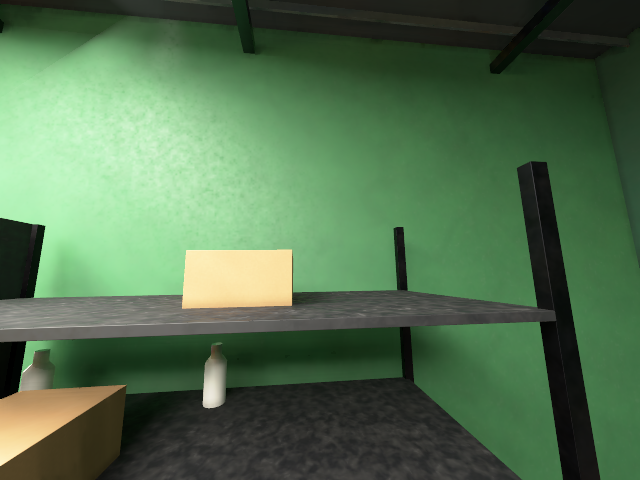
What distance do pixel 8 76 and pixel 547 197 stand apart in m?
3.565

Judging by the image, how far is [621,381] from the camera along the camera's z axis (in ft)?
6.602

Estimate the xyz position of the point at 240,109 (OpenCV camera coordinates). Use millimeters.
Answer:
(-682, -1119, 2029)

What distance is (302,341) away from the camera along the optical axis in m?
1.794

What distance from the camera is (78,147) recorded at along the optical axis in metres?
1.840

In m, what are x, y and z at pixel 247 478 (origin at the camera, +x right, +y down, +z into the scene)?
(-0.259, 0.851, 0.844)

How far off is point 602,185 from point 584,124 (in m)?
0.648

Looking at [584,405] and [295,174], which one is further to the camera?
[295,174]

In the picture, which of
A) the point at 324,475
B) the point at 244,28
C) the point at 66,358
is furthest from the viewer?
the point at 244,28

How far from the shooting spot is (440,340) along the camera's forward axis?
1.905 meters

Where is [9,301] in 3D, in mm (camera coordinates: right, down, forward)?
(-1652, 327, 1259)

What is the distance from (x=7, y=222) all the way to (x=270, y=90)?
198.4 cm

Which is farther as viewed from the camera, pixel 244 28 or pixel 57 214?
pixel 244 28

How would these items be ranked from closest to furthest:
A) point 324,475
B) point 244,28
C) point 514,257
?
point 324,475 → point 244,28 → point 514,257

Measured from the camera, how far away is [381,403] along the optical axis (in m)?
1.326

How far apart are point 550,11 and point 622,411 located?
327.4 cm

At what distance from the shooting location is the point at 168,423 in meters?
1.171

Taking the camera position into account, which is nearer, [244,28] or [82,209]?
[82,209]

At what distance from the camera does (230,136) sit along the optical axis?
6.504 ft

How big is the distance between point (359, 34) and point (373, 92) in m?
0.597

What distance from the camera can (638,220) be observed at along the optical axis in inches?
86.98

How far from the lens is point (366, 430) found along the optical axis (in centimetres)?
109.7

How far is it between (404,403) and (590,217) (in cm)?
253.1
